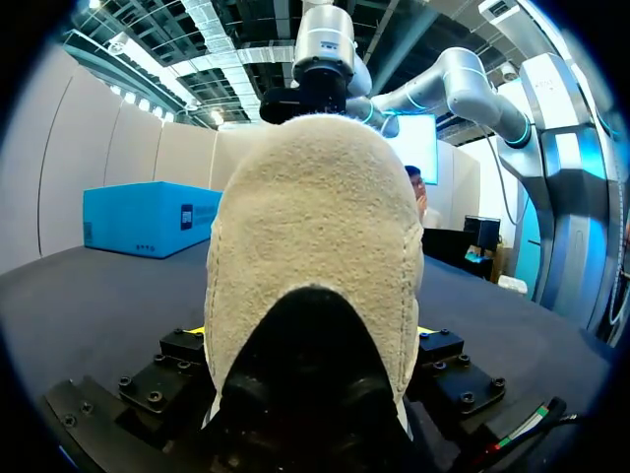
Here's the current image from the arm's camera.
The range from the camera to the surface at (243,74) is 3.120 metres.
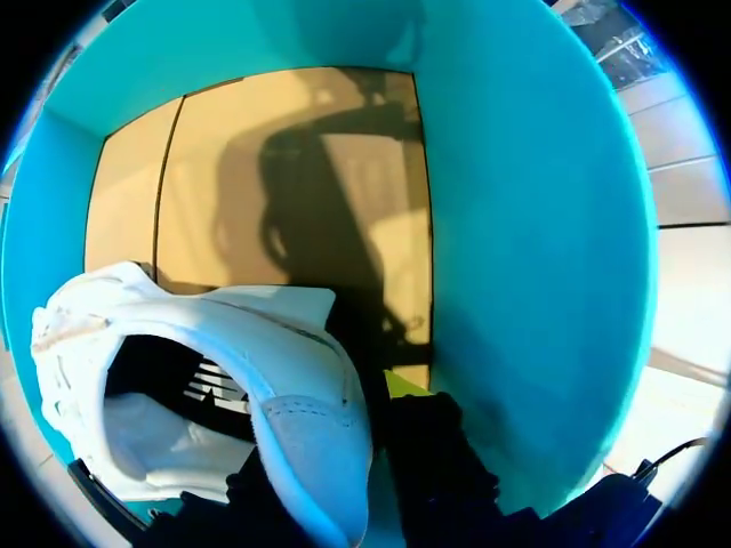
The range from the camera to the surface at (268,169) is 0.144 metres.
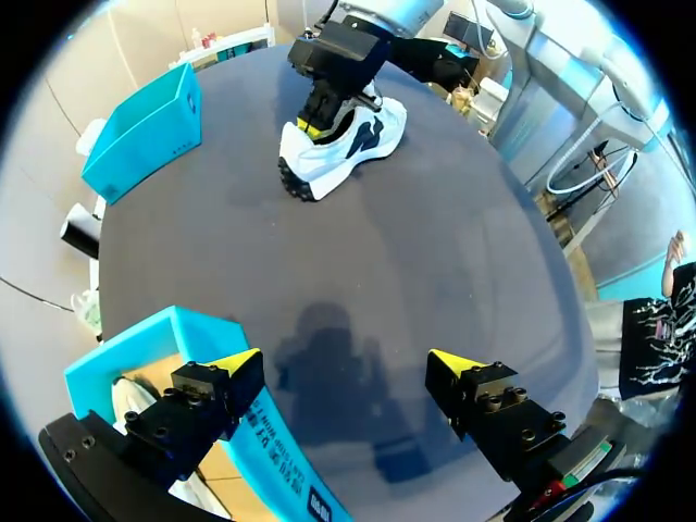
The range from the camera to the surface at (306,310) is 0.293 metres.
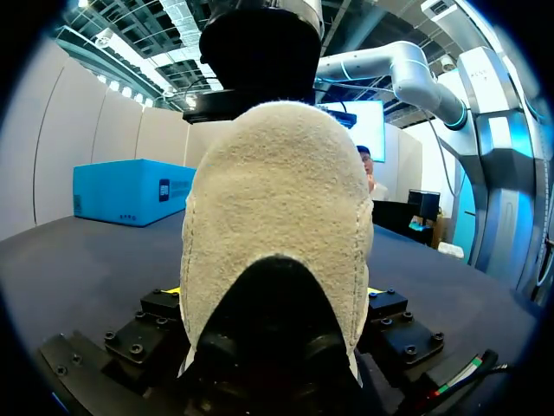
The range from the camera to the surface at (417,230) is 1.715 metres.
